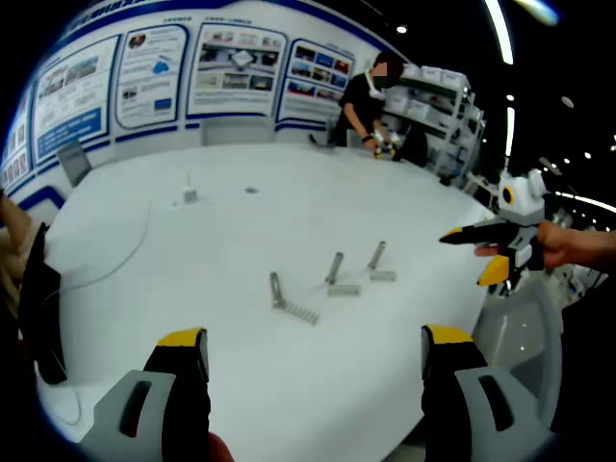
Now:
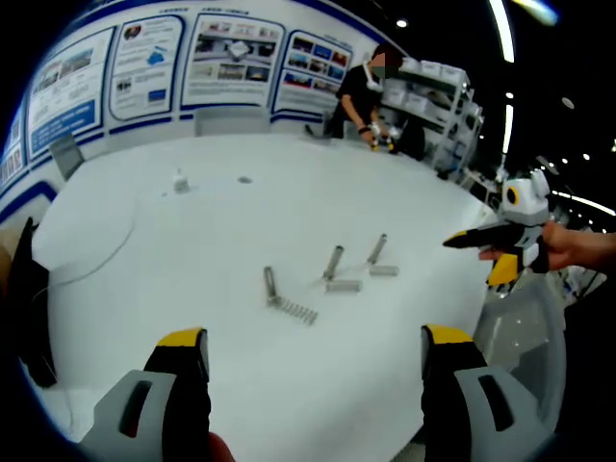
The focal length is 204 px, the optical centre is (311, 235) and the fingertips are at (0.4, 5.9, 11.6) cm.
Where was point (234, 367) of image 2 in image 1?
[238, 367]
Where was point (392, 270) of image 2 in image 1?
[391, 275]
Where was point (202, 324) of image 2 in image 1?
[202, 325]
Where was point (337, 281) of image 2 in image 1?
[338, 285]
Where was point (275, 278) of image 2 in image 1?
[280, 282]
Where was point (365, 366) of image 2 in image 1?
[365, 364]
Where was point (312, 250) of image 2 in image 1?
[314, 257]
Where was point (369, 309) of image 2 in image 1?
[369, 312]
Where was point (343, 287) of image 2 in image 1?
[343, 291]
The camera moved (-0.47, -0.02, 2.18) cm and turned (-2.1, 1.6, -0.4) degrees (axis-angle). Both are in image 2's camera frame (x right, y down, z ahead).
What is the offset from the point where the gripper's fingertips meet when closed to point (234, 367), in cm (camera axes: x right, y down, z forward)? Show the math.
In image 1: (238, 367)
Lens distortion: too large to triangulate
Depth by eye ≈ 16.9 cm
Right of the camera ≈ -8.0 cm
Down from the camera ≈ 13.7 cm
Offset = (right, down, depth) - fingertips = (-8.0, 13.7, 16.9) - (0.4, 5.9, 11.6) = (-8.4, 7.8, 5.3) cm
Would closing now pinch that exact spot? no
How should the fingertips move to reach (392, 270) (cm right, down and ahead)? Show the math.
In image 1: (391, 275)
Lens distortion: small
With the camera's turn undone = (391, 275) rotated by (2.1, -1.6, 0.4) degrees = (384, 267)
Disparity in x = 384 - 392 = -8 px, too small to triangulate
Depth by eye ≈ 32.7 cm
Right of the camera ≈ 13.9 cm
Down from the camera ≈ 6.1 cm
Offset = (right, down, depth) - fingertips = (13.9, 6.1, 32.7) - (0.4, 5.9, 11.6) = (13.5, 0.2, 21.1) cm
Would closing now pinch that exact spot? no
